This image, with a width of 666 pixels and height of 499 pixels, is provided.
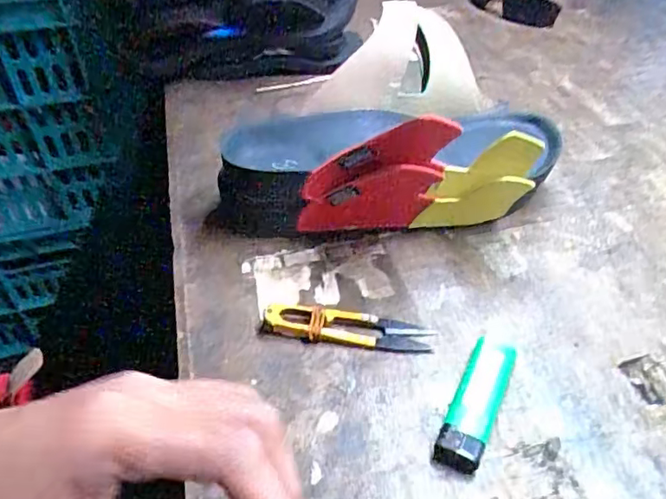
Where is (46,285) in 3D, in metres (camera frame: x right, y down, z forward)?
(-0.396, 0.050, 0.810)

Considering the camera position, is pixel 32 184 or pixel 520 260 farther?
pixel 32 184

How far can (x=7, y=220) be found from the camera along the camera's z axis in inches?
29.11

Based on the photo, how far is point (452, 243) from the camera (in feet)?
1.342

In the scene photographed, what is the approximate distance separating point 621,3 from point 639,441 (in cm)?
64.6

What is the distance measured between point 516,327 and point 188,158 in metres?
0.305

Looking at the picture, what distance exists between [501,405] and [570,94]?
0.372 meters

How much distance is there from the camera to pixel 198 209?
17.25 inches

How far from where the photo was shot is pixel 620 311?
1.179 feet

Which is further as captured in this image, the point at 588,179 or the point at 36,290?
the point at 36,290

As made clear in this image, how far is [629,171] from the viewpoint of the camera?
1.546 feet

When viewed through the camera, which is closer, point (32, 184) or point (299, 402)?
point (299, 402)

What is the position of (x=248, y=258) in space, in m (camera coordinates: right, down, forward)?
(-0.059, 0.006, 0.405)

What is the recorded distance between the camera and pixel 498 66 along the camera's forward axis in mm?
617

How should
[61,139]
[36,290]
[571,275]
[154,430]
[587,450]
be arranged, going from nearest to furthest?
[154,430]
[587,450]
[571,275]
[61,139]
[36,290]

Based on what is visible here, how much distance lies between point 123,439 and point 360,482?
5.45 inches

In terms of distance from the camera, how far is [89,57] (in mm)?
644

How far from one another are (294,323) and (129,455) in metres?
0.175

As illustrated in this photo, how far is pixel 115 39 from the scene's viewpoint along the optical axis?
0.640 meters

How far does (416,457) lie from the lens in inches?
11.50

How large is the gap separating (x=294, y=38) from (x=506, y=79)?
0.221m

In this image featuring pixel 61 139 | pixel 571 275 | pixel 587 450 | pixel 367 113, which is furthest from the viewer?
pixel 61 139

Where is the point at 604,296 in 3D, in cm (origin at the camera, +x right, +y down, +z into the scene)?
(17.5, 3.0, 37.0)
